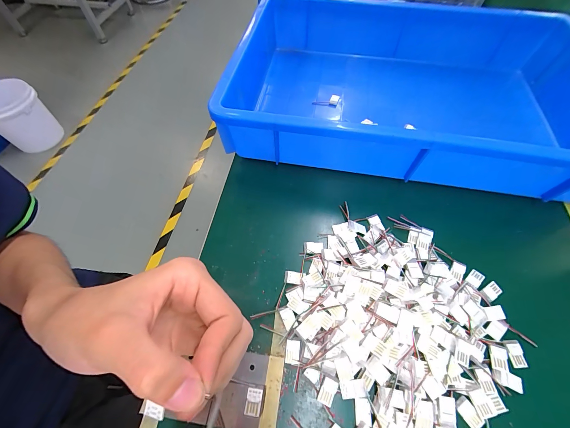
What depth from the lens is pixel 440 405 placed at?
0.192 meters

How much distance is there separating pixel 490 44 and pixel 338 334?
484mm

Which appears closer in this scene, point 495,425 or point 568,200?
point 495,425

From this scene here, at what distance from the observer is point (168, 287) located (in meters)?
0.153

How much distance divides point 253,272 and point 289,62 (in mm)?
374

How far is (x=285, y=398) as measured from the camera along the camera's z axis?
7.81 inches

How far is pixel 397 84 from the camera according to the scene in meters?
0.398

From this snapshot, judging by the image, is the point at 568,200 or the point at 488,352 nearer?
the point at 488,352

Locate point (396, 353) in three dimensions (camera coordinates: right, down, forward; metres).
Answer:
(0.087, 0.109, 0.201)

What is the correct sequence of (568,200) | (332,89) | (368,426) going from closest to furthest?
(368,426)
(568,200)
(332,89)

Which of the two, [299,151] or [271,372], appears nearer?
[271,372]

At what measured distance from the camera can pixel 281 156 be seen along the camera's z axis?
0.960 feet

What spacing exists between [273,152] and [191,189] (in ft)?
3.412

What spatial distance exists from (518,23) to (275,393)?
1.795 ft

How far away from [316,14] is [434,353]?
0.463m

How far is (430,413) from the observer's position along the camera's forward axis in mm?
189

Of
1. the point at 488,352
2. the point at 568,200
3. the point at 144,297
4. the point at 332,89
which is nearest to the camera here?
the point at 144,297

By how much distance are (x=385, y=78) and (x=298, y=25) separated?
0.162 m

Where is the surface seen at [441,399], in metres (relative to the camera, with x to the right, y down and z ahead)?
(0.117, 0.139, 0.193)

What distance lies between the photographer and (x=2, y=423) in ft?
0.879

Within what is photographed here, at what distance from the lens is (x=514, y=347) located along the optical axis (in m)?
0.215

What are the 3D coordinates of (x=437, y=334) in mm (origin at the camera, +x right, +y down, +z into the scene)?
(123, 97, 208)

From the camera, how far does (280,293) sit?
23.9cm
